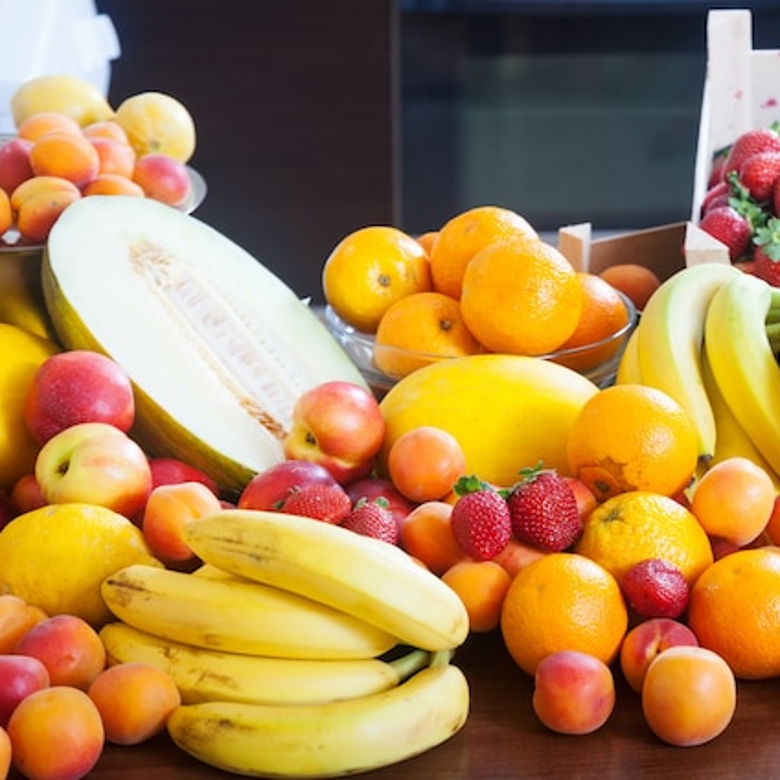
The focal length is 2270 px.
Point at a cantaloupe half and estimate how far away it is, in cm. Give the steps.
Location: (186, 332)
Opposite edges: (65, 214), (289, 424)
Size in the image = sqrt((289 - 65)^2 + (424 - 214)^2) = 307 px
Physical size: about 21.1 cm
Distance from the camera = focal length * physical size / size in the image = 2270 * 21.1 / 307 = 156.0 cm
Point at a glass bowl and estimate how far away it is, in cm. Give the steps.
Location: (574, 359)
Opposite edges: (346, 352), (622, 352)
Size in the image = 622 - 346 = 276 px
Physical size: about 19.9 cm
Distance from the camera = focal length * physical size / size in the image = 2270 * 19.9 / 276 = 163.7 cm
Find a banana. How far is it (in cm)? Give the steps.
Location: (254, 670)
Opposite edges: (107, 655), (416, 670)
Size in the image = sqrt((416 - 107)^2 + (670 - 655)^2) = 309 px
Physical size: about 17.3 cm
Distance from the camera = focal length * physical size / size in the image = 2270 * 17.3 / 309 = 127.1 cm
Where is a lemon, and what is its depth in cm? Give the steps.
Location: (59, 100)
Opposite edges: (11, 96), (107, 102)
Size in the image = sqrt((107 - 11)^2 + (102 - 96)^2) = 96 px
Physical size: about 7.4 cm
Distance from the camera = focal length * physical size / size in the image = 2270 * 7.4 / 96 = 175.0 cm
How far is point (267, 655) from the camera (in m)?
1.28
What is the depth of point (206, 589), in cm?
129.0
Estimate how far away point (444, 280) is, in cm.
164.3
